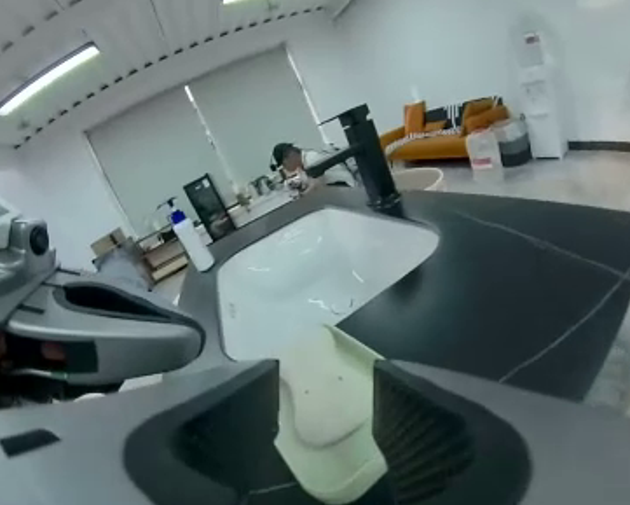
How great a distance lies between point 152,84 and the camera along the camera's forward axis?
2934mm

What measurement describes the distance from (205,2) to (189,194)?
2280 mm

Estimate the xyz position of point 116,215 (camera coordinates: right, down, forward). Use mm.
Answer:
(-2968, -496, 3373)

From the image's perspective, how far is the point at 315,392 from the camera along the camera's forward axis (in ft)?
0.51

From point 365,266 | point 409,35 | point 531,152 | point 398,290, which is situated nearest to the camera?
point 398,290

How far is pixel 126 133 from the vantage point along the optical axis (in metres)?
3.11

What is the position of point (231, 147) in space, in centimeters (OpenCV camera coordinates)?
(-127.5, -156.5, 368.3)

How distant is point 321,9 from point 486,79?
2902mm

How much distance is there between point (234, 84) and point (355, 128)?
3953 millimetres

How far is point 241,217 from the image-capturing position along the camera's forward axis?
3.86 metres

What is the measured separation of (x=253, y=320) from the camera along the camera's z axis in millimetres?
417

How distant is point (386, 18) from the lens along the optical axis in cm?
259.4

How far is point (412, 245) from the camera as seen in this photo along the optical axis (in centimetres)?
34.6

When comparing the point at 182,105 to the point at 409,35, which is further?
the point at 182,105

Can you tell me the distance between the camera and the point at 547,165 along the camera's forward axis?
169.7 centimetres

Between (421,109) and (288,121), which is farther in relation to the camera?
(288,121)

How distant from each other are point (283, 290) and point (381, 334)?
1.283ft

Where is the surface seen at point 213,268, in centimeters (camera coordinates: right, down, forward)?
(-22.3, 3.6, 56.1)

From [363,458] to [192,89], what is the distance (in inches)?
170.95

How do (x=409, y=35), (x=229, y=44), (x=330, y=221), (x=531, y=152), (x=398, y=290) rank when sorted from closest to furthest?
(x=398, y=290)
(x=330, y=221)
(x=531, y=152)
(x=409, y=35)
(x=229, y=44)

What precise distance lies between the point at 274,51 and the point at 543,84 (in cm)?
358.7

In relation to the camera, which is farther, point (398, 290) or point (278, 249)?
point (278, 249)

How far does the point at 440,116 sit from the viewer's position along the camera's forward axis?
2.81m
